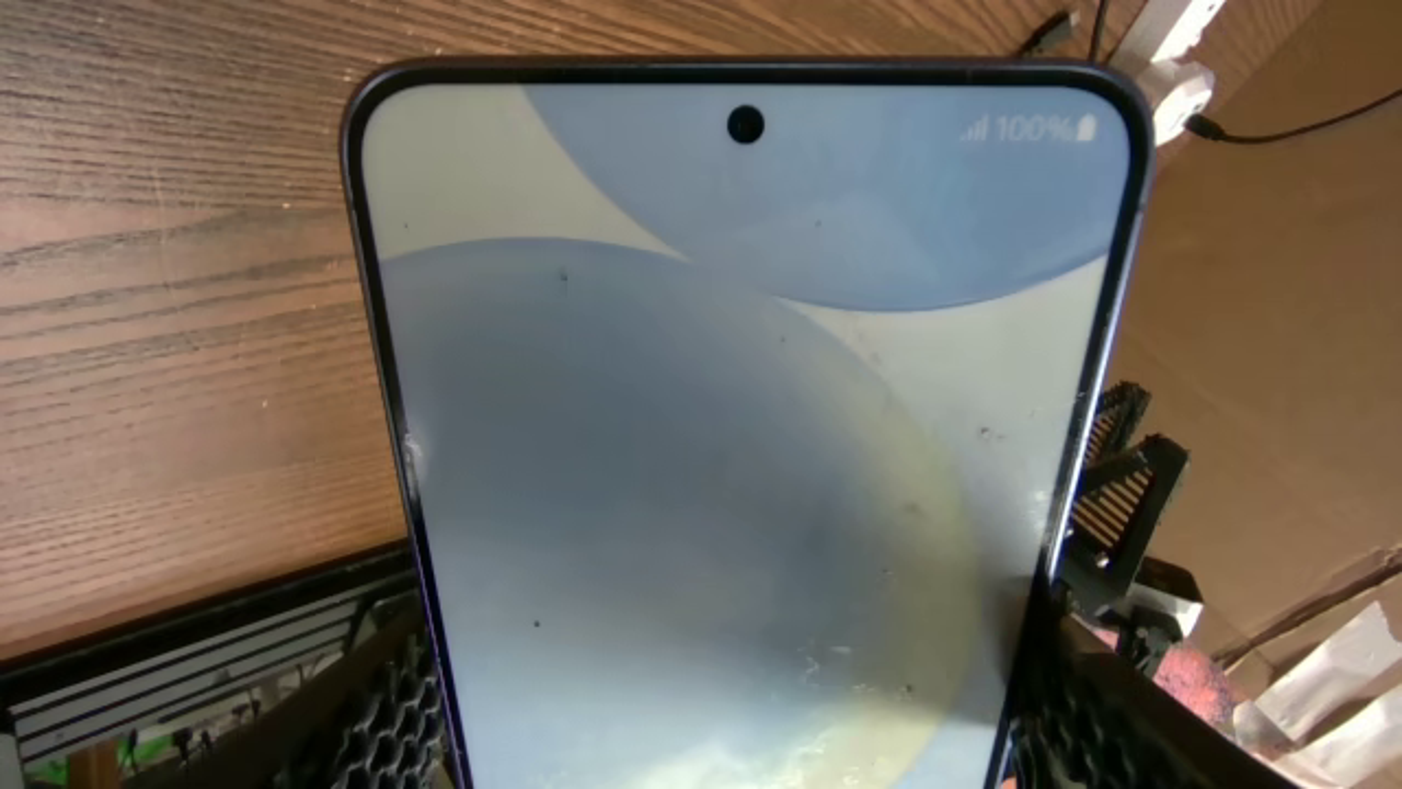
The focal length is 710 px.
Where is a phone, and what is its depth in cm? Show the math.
Position in the image: (741, 275)
Edge pixels: (391, 424), (1087, 424)
Span in the image = 1087 - 391 = 696 px
True span ~ 7.3 cm
Distance = focal length * true span / span in the image = 710 * 7.3 / 696 = 7.4 cm
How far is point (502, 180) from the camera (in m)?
0.065
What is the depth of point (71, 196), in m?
0.167
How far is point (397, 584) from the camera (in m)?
0.371
